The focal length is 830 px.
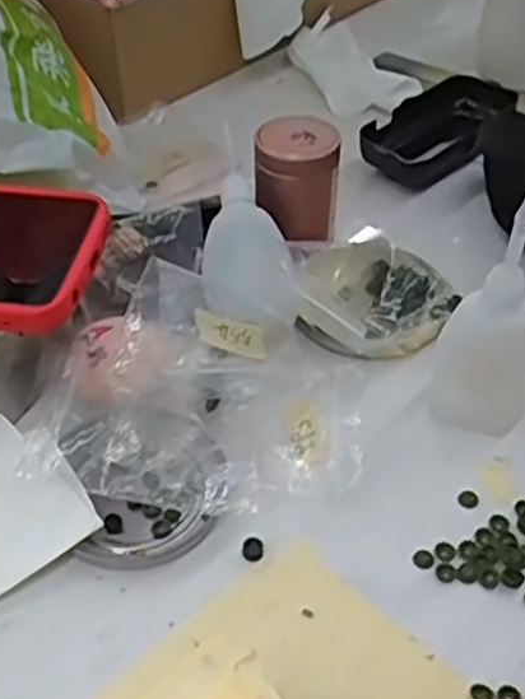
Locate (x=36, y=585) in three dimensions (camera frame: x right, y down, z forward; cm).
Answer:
(-8.9, 9.3, 32.0)

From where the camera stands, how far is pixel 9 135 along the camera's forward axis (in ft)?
1.38

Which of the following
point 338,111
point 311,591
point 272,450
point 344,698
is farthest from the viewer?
point 338,111

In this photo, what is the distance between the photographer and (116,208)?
1.569 ft

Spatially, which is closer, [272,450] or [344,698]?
[344,698]

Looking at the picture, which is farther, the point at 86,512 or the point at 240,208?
the point at 240,208

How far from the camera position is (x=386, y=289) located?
0.41 meters

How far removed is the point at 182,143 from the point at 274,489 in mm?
281

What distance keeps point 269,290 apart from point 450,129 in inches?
9.41

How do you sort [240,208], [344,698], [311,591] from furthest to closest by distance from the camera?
1. [240,208]
2. [311,591]
3. [344,698]

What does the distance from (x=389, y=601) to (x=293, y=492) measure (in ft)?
0.20

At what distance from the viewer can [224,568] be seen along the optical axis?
329mm

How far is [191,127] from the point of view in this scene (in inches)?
22.14

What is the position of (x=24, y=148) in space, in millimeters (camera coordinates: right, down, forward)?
(-120, -101, 423)

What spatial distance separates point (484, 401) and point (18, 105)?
10.61 inches

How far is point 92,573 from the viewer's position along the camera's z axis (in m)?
0.33

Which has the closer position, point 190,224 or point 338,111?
point 190,224

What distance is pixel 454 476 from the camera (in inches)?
14.19

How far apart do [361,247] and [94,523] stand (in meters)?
0.20

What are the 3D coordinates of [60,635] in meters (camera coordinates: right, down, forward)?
(-0.077, 0.109, 0.308)

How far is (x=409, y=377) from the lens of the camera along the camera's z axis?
377 mm

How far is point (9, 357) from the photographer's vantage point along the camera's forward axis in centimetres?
37.5
